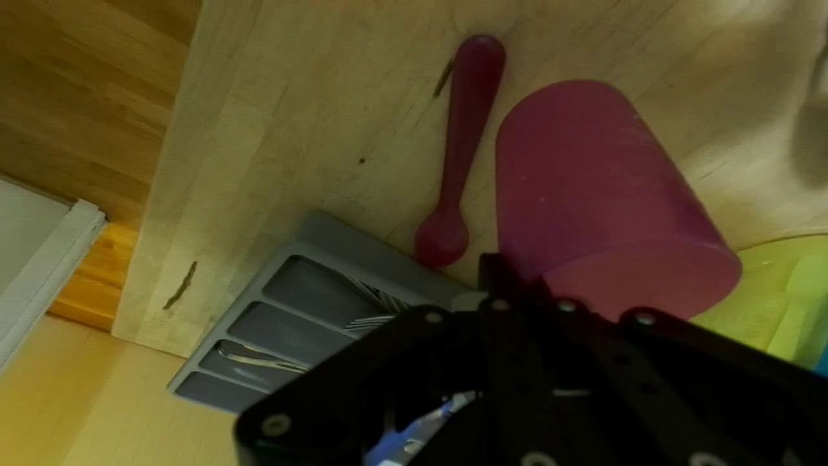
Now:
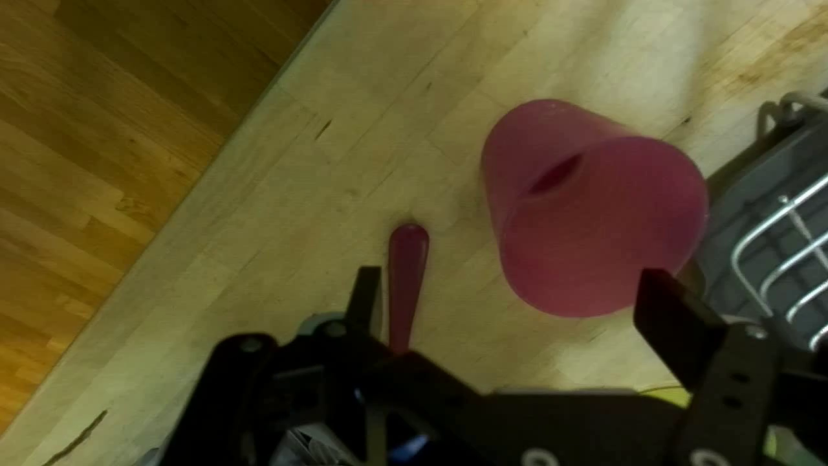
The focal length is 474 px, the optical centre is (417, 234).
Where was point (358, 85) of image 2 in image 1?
out of view
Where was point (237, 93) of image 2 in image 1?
out of view
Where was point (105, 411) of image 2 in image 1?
[195, 262]
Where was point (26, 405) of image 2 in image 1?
[131, 257]
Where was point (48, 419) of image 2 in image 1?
[152, 269]
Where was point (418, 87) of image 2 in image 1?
out of view
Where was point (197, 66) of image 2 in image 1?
out of view
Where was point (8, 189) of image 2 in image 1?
[132, 75]
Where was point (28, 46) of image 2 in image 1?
out of view
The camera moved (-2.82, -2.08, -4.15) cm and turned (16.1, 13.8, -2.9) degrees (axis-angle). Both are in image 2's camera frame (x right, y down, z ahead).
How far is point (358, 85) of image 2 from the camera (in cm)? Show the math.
Match in image 1: out of view, so can't triangulate
Depth by eye ≈ 21.7 cm
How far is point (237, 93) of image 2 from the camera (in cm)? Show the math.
Match in image 1: out of view, so can't triangulate
Depth by eye ≈ 108.7 cm
